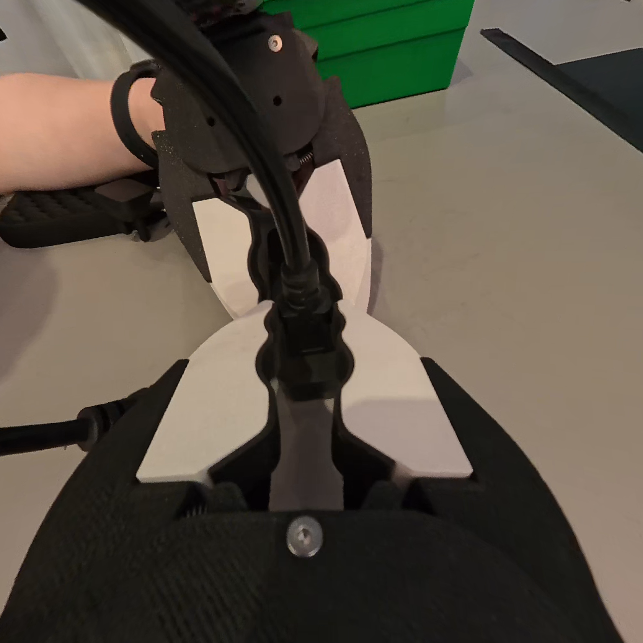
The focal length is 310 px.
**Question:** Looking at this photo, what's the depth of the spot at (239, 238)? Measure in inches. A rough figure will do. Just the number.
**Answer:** 6

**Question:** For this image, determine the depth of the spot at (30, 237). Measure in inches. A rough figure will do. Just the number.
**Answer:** 11

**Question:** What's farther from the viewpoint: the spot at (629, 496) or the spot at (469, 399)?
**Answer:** spot at (629, 496)

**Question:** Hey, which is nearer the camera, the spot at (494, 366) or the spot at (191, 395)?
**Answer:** spot at (191, 395)

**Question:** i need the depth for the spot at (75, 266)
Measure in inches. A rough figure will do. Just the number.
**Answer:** 10

